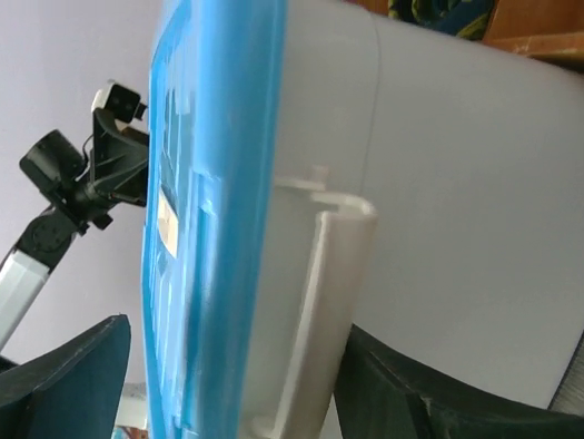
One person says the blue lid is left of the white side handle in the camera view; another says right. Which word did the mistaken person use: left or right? Right
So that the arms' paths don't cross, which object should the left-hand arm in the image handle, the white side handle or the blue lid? The blue lid
